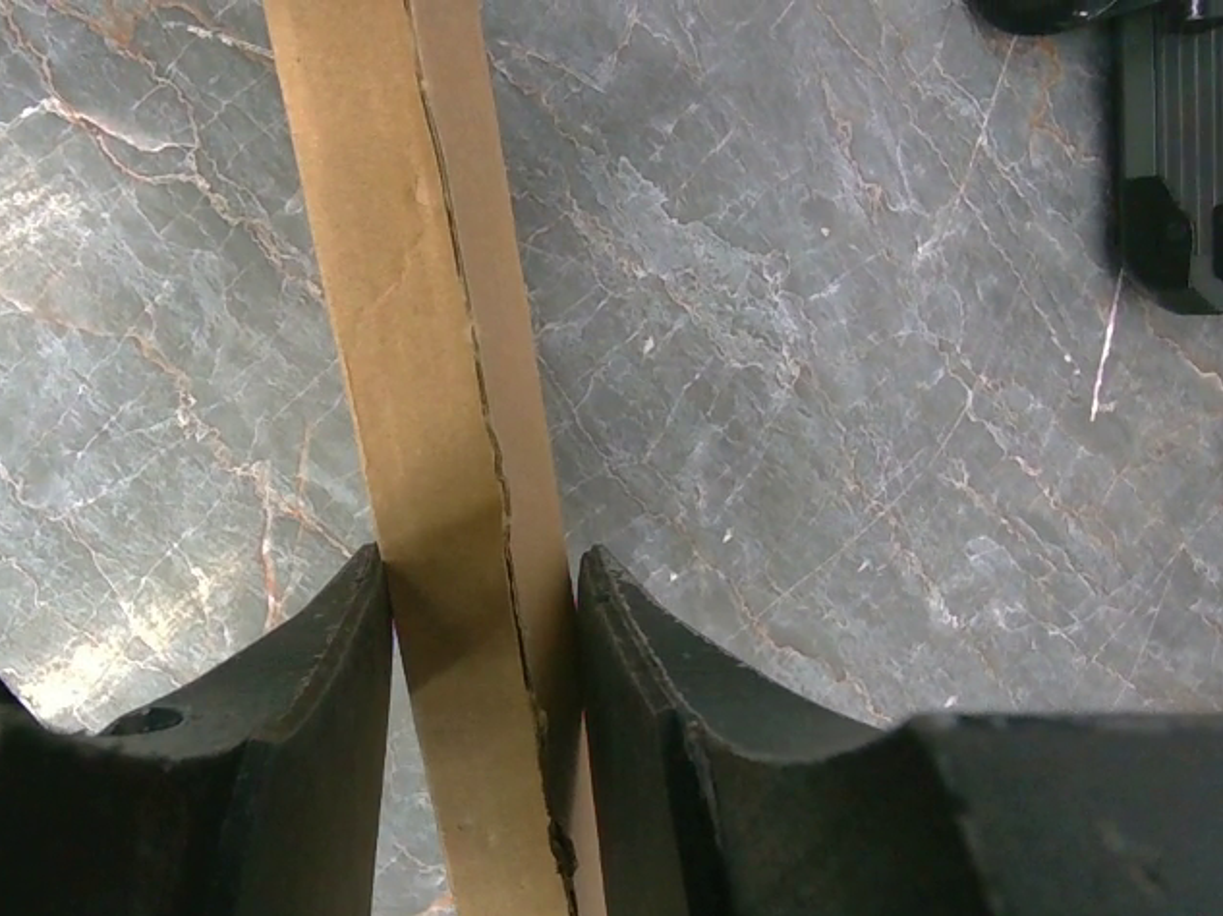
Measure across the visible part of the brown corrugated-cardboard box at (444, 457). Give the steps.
Actual span ≈ 3.0 cm
Edge pixels: (366, 470), (547, 440)
Span in the image = √((547 - 366)² + (470 - 440)²) = 183 px
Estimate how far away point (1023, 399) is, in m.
0.312
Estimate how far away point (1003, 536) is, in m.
0.319
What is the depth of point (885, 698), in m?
0.319
